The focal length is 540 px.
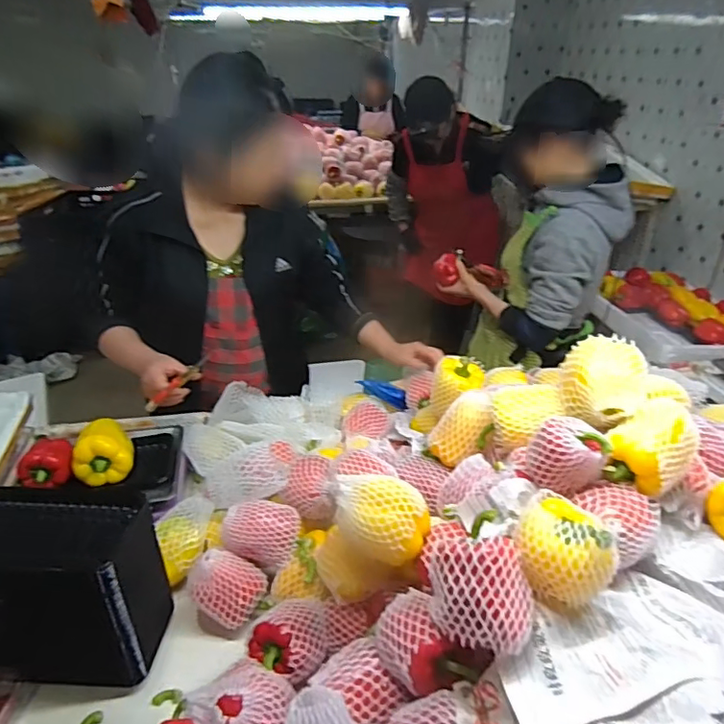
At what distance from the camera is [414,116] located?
221.4cm

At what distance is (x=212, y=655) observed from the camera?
0.779m

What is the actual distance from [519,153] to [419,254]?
54.23 inches

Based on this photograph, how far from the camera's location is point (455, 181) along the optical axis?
2.402 meters

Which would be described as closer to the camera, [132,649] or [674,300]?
[132,649]

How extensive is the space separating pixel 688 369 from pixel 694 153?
3.335ft

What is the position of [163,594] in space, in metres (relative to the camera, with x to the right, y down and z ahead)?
(-0.293, 0.344, 0.791)

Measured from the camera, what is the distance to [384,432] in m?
1.083

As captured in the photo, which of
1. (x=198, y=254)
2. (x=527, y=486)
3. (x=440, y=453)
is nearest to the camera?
(x=527, y=486)

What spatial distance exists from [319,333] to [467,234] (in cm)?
146.3

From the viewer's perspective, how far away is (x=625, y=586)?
0.645 meters

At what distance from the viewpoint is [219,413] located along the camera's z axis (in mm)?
1140

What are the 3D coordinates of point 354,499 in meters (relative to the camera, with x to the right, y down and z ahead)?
(-0.009, 0.171, 0.667)

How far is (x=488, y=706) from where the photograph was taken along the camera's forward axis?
0.551 metres

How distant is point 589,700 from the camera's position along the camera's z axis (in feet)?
1.693

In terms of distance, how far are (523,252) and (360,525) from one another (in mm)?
981

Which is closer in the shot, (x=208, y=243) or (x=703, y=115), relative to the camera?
(x=208, y=243)

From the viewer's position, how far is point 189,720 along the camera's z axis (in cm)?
63.0

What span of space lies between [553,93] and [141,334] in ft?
3.613

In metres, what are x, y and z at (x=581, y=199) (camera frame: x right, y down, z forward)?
(0.520, -0.386, 1.275)

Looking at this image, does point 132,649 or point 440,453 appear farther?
point 440,453

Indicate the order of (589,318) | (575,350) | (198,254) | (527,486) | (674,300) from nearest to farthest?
(527,486)
(575,350)
(198,254)
(589,318)
(674,300)

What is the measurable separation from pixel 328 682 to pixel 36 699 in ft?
1.377
